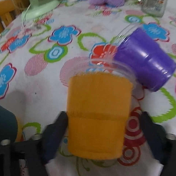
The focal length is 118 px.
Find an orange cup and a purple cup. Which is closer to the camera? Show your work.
Orange cup: at (99, 114), depth ~ 8.6 cm
Purple cup: at (144, 61), depth ~ 12.9 cm
Compare the depths: 8.6 < 12.9
Closer to the camera: orange cup
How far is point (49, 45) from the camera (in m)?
0.220
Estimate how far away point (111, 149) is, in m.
0.083
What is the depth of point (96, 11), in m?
0.304
